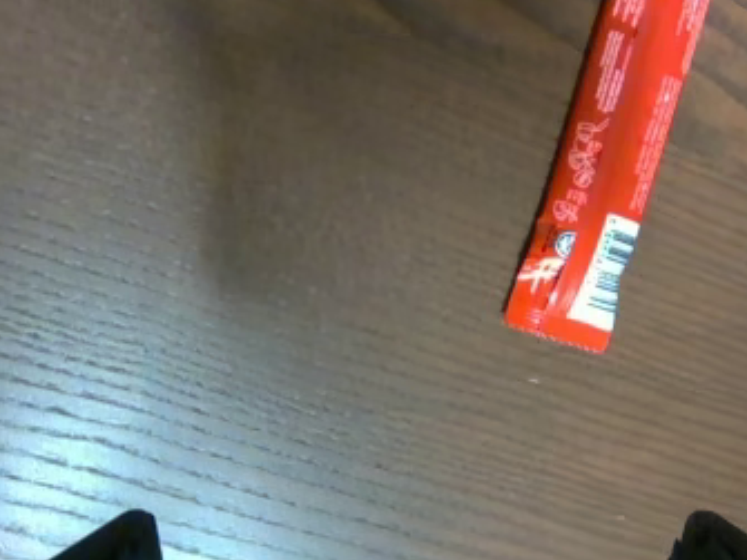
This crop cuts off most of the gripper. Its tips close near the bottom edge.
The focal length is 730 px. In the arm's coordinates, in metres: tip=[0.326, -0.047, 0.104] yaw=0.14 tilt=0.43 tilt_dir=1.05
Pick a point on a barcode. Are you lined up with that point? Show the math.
Barcode: pixel (596, 302)
Going straight down, the gripper lands at: (303, 363)
Gap right in the image ≈ 0.086 m
Gap up in the image ≈ 0.017 m
Image right, in the arm's axes = (cos(yaw), sin(yaw)) = (cos(0.14), sin(0.14)) = (0.990, 0.140)
Image up, in the arm's axes = (-sin(yaw), cos(yaw)) = (-0.140, 0.990)
Move = gap right × image right + gap up × image up = 0.086 × (0.990, 0.140) + 0.017 × (-0.140, 0.990) = (0.083, 0.029) m
New position = tip + move = (0.326, -0.047) + (0.083, 0.029) = (0.409, -0.018) m
Distance to move = √(0.083² + 0.029²) = 0.088 m
Lined up (within 0.02 m)? 0.088 ≥ 0.02, so no
